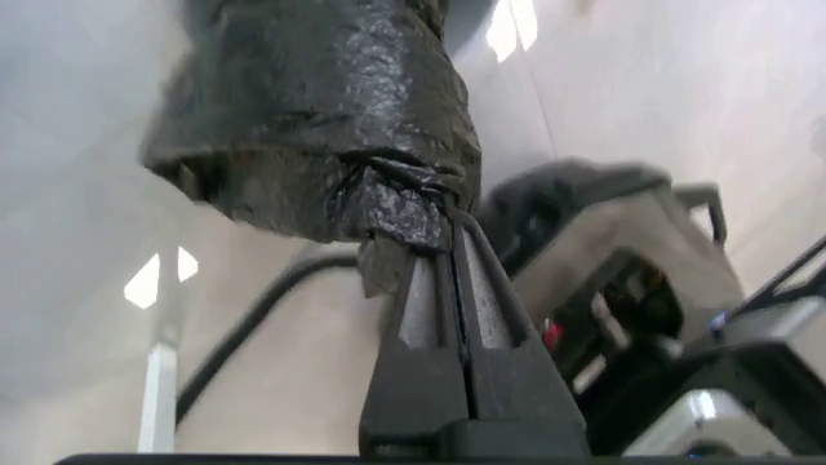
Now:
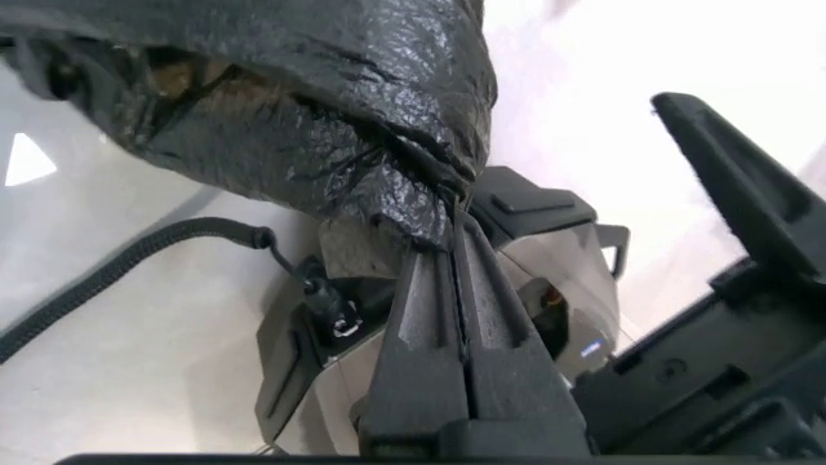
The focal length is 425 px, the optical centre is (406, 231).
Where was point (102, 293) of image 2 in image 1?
[254, 336]
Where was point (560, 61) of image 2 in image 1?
[602, 49]
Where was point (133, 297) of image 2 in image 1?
[277, 337]
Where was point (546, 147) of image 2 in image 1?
[612, 132]
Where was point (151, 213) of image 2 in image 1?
[279, 263]
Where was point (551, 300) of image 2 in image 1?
[655, 274]
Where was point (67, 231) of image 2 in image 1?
[224, 288]
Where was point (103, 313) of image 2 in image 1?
[257, 353]
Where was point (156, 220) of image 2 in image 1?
[284, 268]
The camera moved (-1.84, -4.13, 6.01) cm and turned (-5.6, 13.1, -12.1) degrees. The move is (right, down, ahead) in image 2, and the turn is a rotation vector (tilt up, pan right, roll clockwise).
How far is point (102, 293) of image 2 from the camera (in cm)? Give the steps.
In image 1: (254, 336)
Lens distortion: small
Without the rotation = (254, 336) rotated by (5.6, -13.1, 12.1) degrees = (120, 255)
Disparity in y = 255 - 293 = -38 px
Pixels from centre = 255 - 231 = 24 px
Depth = (focal length · move down - pixels from centre · move ahead) / disparity = (425 · (-4.13) - 24 · 6.01) / (-38) = (-1755.25 - 144.24) / (-38) = -1899.49 / (-38) = 50.0 cm
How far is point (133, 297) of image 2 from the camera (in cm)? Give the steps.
In image 1: (277, 337)
Lens distortion: small
Without the rotation = (277, 337) rotated by (5.6, -13.1, 12.1) degrees = (147, 260)
Disparity in y = 260 - 297 = -37 px
Pixels from centre = 260 - 231 = 29 px
Depth = (focal length · move down - pixels from centre · move ahead) / disparity = (425 · (-4.13) - 29 · 6.01) / (-37) = (-1755.25 - 174.29) / (-37) = -1929.54 / (-37) = 52.1 cm
